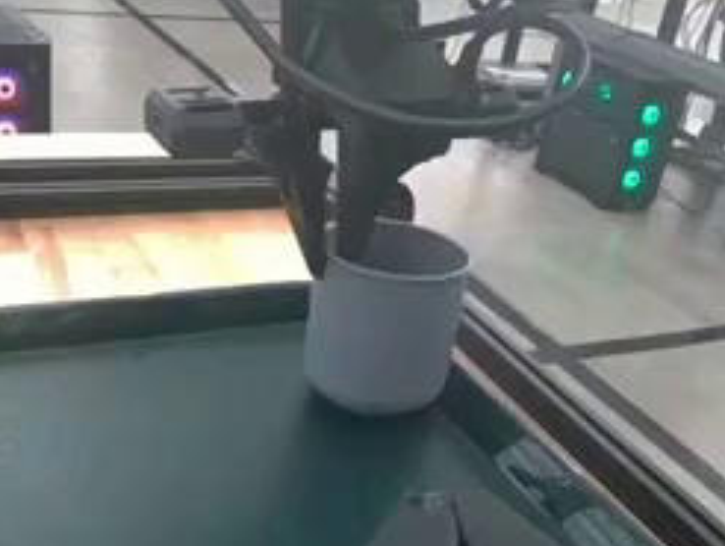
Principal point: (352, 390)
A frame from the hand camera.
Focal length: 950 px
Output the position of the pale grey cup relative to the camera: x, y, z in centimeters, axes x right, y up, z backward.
(1.9, 4.5, -50.7)
